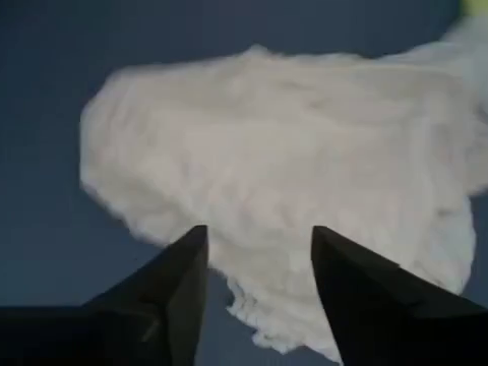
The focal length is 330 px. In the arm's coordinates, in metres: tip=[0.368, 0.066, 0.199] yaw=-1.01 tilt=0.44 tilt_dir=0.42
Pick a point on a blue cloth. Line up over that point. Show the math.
Blue cloth: at (16, 243)
Where the gripper would land: (235, 224)
Offset right in the image: about -0.200 m
Offset up in the image: about -0.017 m
Image right, in the arm's axes = (cos(yaw), sin(yaw)) = (cos(-1.01), sin(-1.01)) = (0.532, -0.847)
Image up, in the arm's axes = (-sin(yaw), cos(yaw)) = (0.847, 0.532)
Move = offset right * image right + offset up * image up = -0.200 * (0.532, -0.847) + (-0.017) * (0.847, 0.532) = (-0.121, 0.160) m
Target = tip + move = (0.368, 0.066) + (-0.121, 0.160) = (0.247, 0.226) m
Length of the move = sqrt((-0.121)^2 + 0.160^2) = 0.201 m
Lined up to begin with (within 0.02 m)? 0.201 >= 0.02, so no
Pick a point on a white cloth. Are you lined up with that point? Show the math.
White cloth: at (260, 143)
Where the gripper would land: (235, 224)
Offset right in the image: about 0.024 m
Offset up in the image: about 0.076 m
Image right, in the arm's axes = (cos(yaw), sin(yaw)) = (cos(-1.01), sin(-1.01)) = (0.532, -0.847)
Image up, in the arm's axes = (-sin(yaw), cos(yaw)) = (0.847, 0.532)
Move = offset right * image right + offset up * image up = 0.024 * (0.532, -0.847) + 0.076 * (0.847, 0.532) = (0.077, 0.020) m
Target = tip + move = (0.368, 0.066) + (0.077, 0.020) = (0.445, 0.086) m
Length of the move = sqrt(0.077^2 + 0.020^2) = 0.080 m
Lined up (within 0.02 m)? 0.080 >= 0.02, so no
